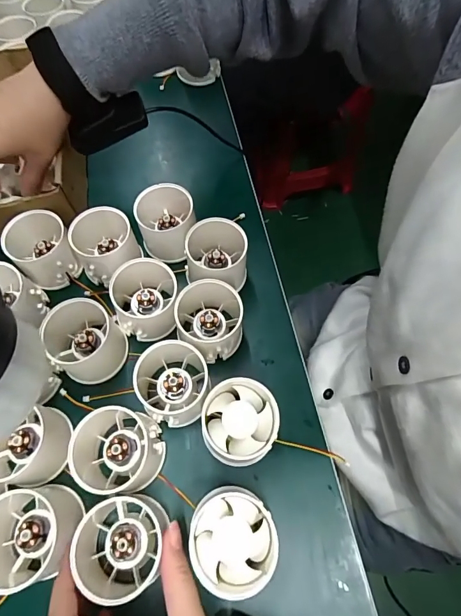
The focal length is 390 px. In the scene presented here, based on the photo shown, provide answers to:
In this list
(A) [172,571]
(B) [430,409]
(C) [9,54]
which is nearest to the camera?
(A) [172,571]

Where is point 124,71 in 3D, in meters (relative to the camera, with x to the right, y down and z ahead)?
(-0.083, -0.186, 0.283)

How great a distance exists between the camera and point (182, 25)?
0.873 ft

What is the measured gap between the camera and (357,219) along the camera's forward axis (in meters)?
1.384

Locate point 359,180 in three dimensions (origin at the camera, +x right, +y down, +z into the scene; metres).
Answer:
(0.429, -0.446, 1.292)

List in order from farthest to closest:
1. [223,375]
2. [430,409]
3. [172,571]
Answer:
[223,375], [430,409], [172,571]

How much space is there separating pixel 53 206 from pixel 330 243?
1.239 metres

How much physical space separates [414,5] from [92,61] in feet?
0.720

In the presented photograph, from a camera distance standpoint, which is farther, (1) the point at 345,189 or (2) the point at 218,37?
(1) the point at 345,189

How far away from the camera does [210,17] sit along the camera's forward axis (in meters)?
0.269

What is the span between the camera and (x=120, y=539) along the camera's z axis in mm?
253

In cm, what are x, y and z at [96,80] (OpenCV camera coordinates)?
(-10.4, -17.7, 28.0)

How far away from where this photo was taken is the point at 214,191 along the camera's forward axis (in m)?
0.401

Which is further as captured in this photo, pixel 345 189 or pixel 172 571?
pixel 345 189

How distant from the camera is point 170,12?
26.0 centimetres

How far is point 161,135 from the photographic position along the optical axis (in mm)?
429

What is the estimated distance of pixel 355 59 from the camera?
27.9cm

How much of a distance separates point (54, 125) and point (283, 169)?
124.1cm

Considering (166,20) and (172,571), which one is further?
(166,20)

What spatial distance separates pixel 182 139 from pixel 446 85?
281mm

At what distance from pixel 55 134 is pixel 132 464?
0.262 meters

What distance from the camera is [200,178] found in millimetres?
412

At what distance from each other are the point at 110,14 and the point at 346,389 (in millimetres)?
398
